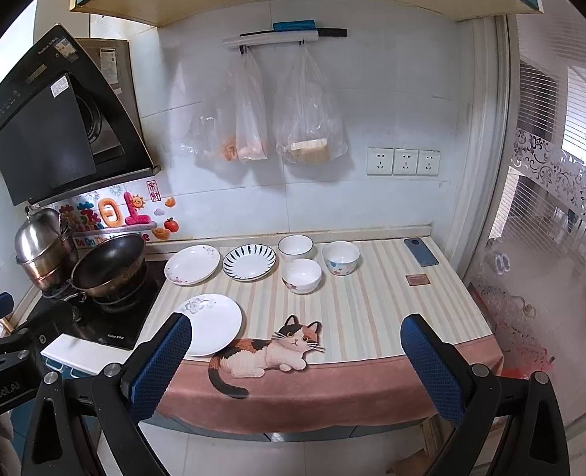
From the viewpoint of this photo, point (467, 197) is 676 millimeters away.
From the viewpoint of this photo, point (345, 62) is 579 millimeters away.
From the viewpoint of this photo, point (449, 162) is 739 millimeters away.
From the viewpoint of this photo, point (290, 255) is 785 millimeters away.
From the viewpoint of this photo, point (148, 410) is 65 millimeters away.
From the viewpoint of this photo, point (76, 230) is 859 millimeters away.
